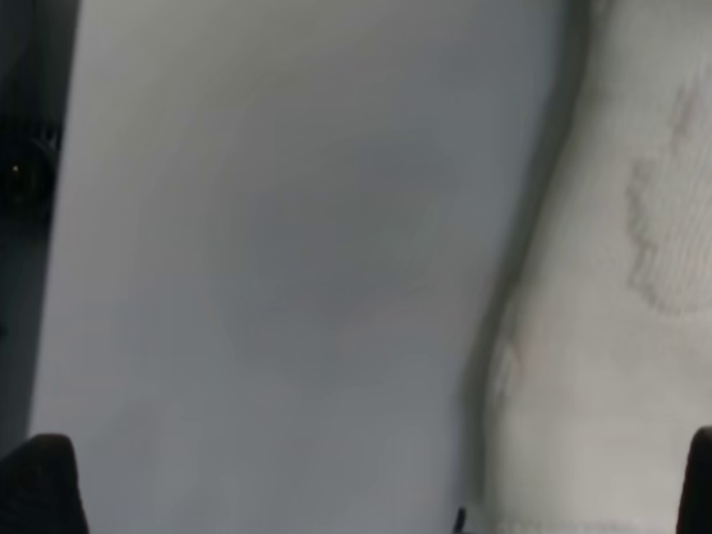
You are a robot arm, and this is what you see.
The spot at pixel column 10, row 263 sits 51.2 cm from the camera.
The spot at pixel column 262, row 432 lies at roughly 17.2 cm from the camera.
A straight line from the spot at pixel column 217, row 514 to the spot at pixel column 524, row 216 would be 9.5 cm long.
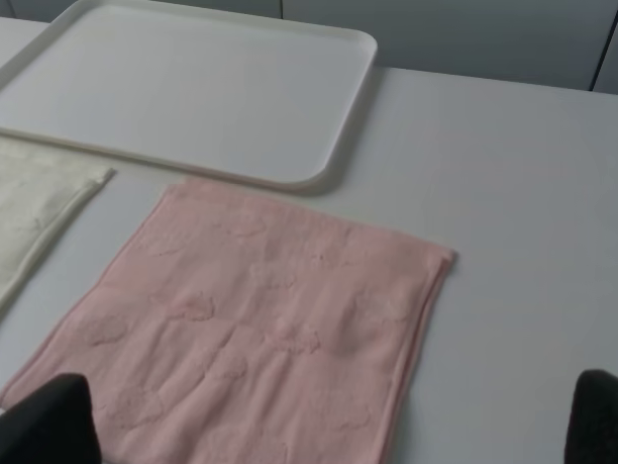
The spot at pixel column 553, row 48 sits 70.3 cm from the camera.
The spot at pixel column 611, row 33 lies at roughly 67.4 cm from the camera.
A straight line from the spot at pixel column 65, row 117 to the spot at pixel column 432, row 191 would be 36.7 cm long.
